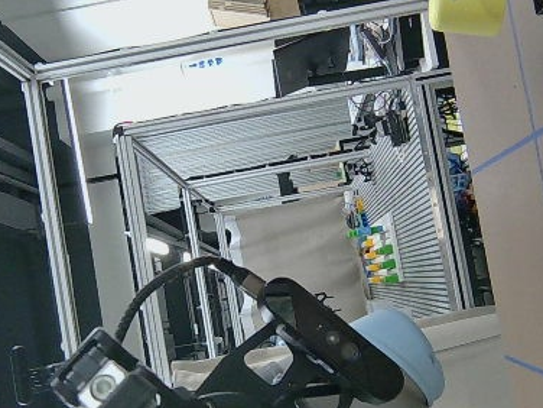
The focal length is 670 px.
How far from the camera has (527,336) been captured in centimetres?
123.7

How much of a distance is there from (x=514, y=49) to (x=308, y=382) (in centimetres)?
85.7

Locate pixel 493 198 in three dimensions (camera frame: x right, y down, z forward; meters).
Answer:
(0.437, -0.009, 1.320)

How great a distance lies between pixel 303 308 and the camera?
0.38 m

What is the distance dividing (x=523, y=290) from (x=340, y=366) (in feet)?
3.12

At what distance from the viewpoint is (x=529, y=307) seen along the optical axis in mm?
1203

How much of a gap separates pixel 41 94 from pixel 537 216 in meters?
1.08

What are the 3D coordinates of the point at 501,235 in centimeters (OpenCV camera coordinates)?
(45.0, 6.1, 130.0)

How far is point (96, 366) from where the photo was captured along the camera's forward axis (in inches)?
11.44

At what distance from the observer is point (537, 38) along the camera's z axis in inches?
38.83

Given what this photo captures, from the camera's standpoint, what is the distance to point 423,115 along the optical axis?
84.69 inches

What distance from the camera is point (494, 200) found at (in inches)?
51.58

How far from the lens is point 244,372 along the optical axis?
0.39 m

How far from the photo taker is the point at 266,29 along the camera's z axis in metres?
1.57

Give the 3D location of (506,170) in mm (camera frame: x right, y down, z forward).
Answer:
(424, -61, 1213)
